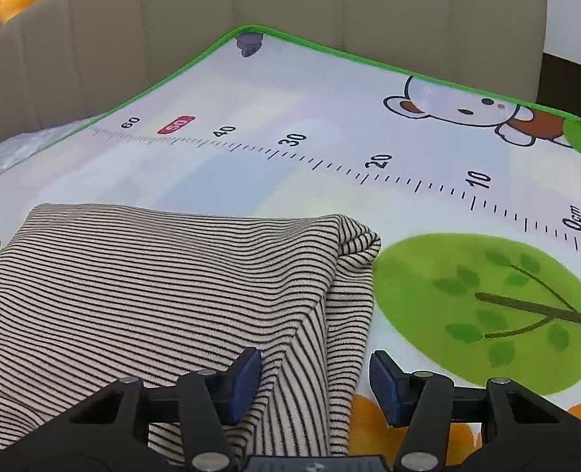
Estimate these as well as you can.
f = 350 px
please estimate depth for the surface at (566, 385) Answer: The estimated depth of the surface at (566, 385) from the camera is 0.126 m.
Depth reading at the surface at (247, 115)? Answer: The camera depth at the surface at (247, 115) is 0.454 m.
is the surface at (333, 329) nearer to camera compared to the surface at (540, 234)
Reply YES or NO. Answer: YES.
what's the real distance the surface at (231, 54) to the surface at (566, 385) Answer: In the real scene, the surface at (231, 54) and the surface at (566, 385) are separated by 0.618 m, point to point.
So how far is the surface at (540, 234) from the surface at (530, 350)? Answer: The straight-line distance between the surface at (540, 234) and the surface at (530, 350) is 0.124 m.
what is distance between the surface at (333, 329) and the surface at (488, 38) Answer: Measured in 3D, the distance from the surface at (333, 329) to the surface at (488, 38) is 0.560 m.
